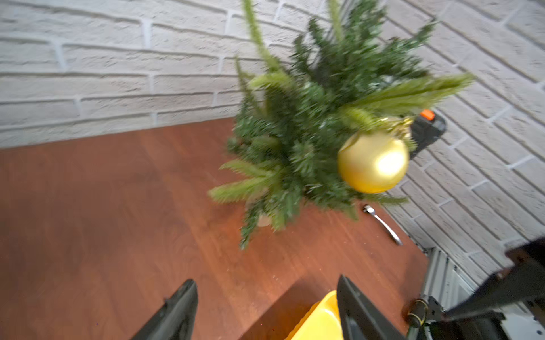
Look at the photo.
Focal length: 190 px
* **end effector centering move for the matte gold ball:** 92 mm to the right, then 26 mm up
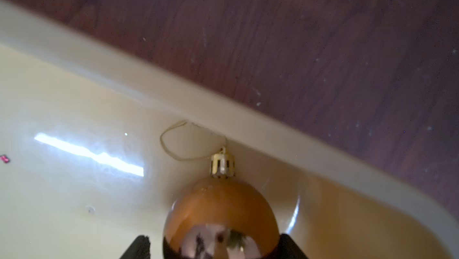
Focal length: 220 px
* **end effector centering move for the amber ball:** 2 mm to the right, then 22 mm up
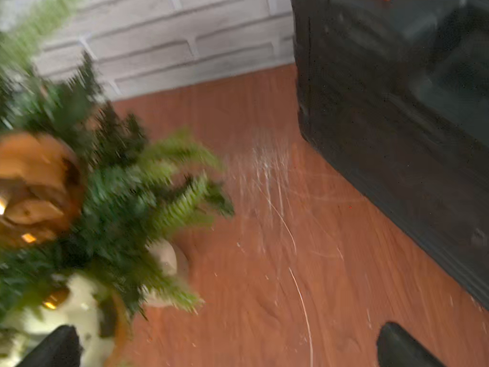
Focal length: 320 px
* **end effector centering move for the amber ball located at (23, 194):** 96 mm to the left, then 9 mm up
